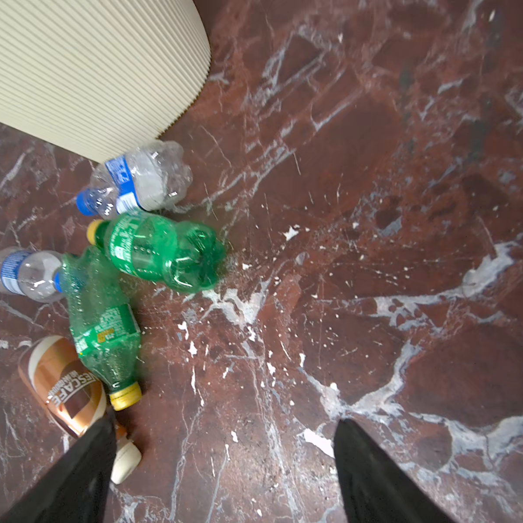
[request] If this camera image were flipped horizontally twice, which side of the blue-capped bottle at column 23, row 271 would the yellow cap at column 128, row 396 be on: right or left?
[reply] Right
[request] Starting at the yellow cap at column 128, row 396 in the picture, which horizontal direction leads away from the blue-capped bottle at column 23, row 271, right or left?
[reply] Right
